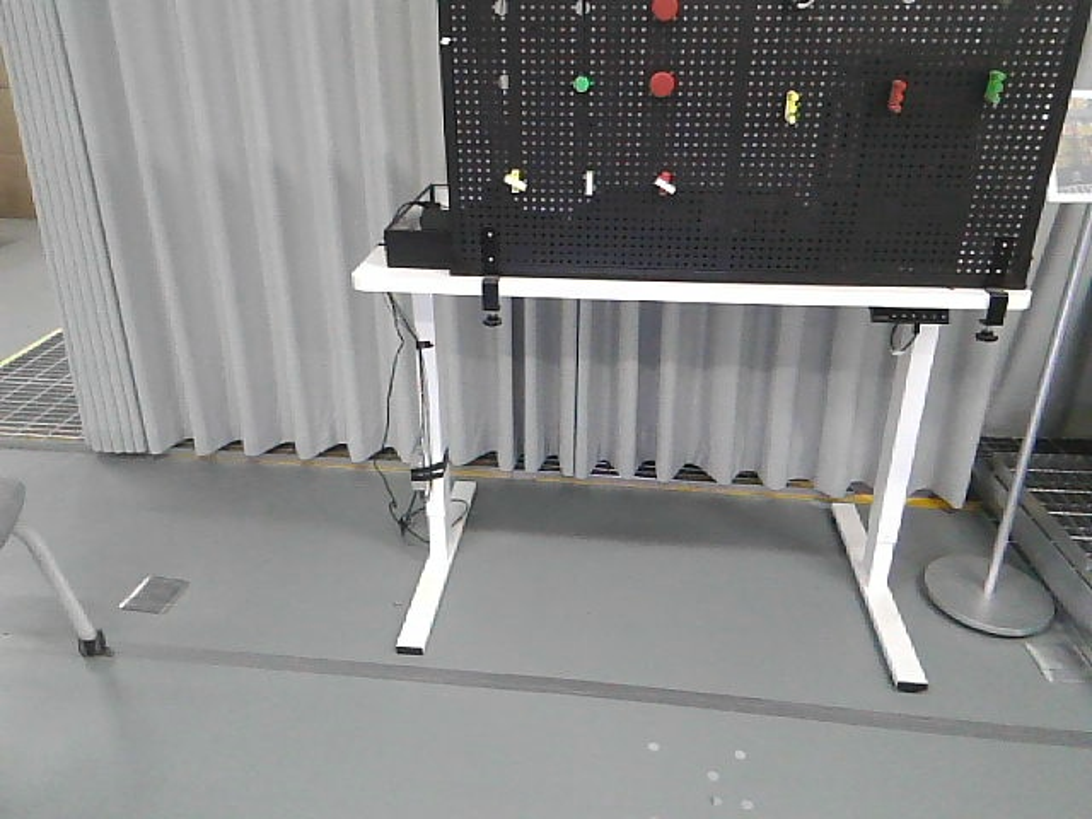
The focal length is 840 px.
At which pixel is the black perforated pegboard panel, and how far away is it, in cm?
(755, 140), 137.6 cm
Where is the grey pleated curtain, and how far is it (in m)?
(226, 171), 2.220 m
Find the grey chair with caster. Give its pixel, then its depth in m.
(12, 490), 1.605 m
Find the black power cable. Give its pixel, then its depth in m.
(403, 333), 2.280 m
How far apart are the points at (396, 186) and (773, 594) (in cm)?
139.2
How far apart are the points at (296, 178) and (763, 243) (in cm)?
137.1
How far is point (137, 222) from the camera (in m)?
2.361
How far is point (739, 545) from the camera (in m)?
2.222
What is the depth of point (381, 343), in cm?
240.5
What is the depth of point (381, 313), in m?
2.363
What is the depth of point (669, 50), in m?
1.317
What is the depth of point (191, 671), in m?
1.806
